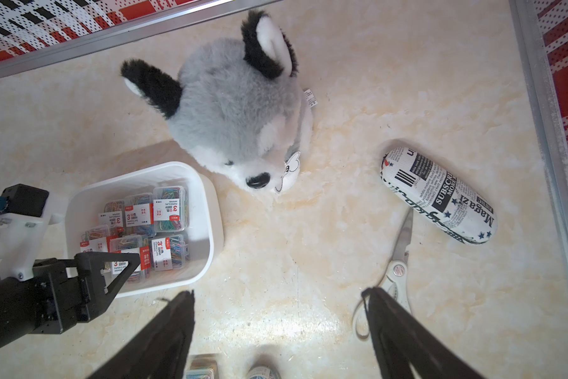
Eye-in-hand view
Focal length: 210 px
planar TCP move to the plush dog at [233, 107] (mm; positive means left and down): +32, -69
fingertip-to-white storage box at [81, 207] lateral offset (mm; positive means left): +329
the plush dog approach depth from the gripper tips (mm): 87
fingertips to the white storage box along approach axis (mm): 233
